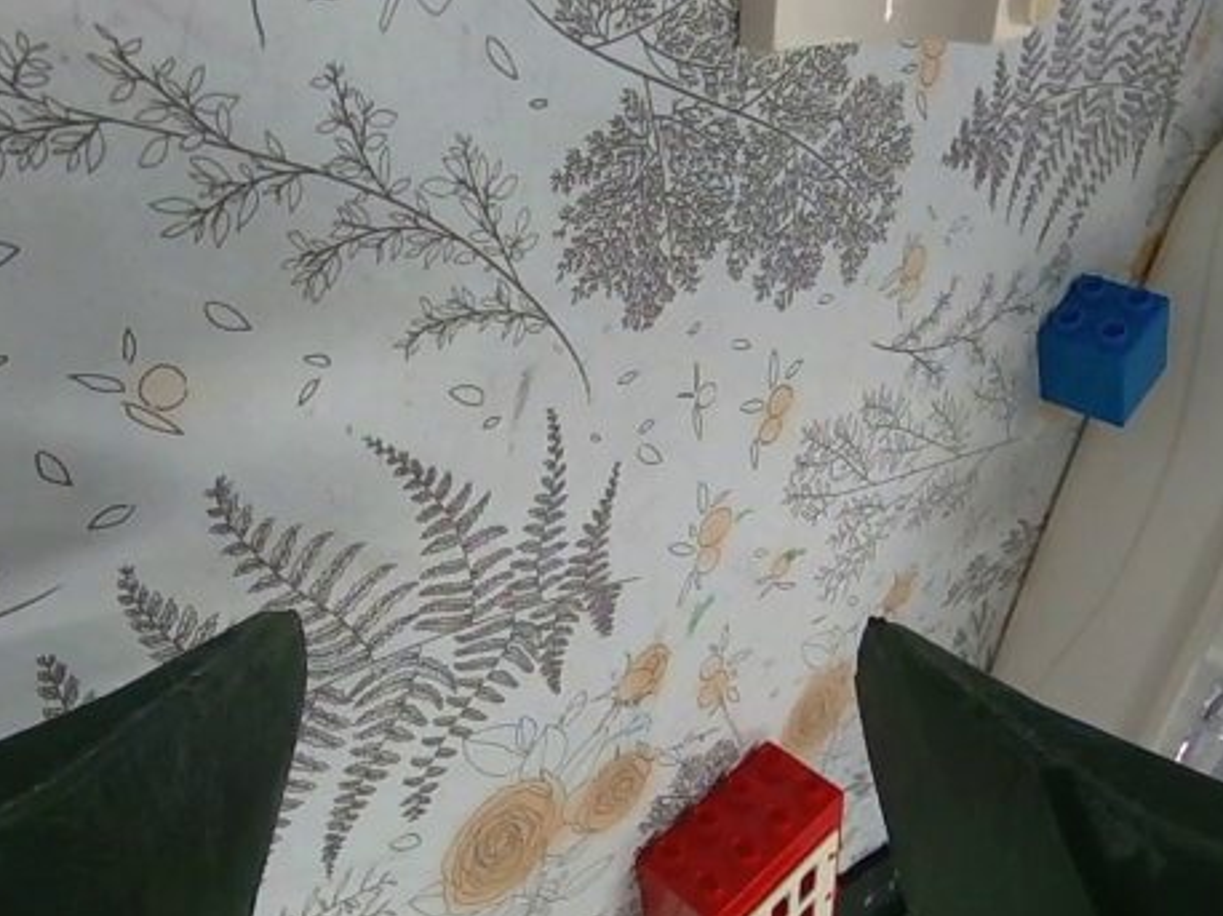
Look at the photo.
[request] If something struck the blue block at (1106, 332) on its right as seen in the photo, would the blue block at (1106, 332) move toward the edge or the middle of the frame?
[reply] the middle
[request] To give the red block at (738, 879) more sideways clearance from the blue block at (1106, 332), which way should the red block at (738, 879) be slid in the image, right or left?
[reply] left
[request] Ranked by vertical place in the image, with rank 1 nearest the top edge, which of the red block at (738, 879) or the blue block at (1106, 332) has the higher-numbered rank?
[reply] the red block
